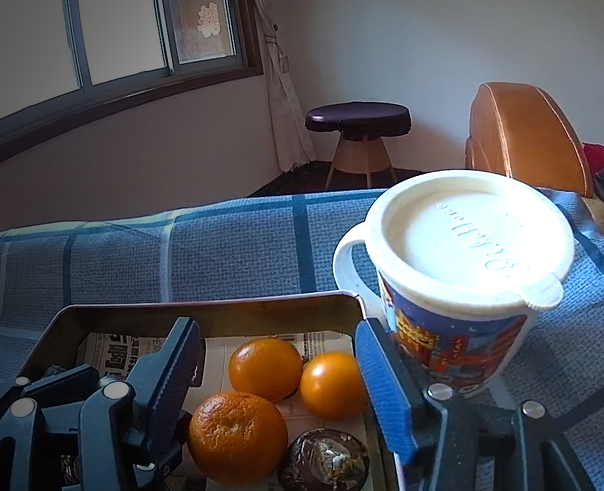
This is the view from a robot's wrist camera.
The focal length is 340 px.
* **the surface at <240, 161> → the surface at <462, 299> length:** 2022 mm
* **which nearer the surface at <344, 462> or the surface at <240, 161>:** The surface at <344, 462>
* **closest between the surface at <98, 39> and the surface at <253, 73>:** The surface at <98, 39>
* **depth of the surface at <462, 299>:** 107 mm
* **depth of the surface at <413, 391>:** 77 mm
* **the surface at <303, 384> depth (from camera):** 158 mm
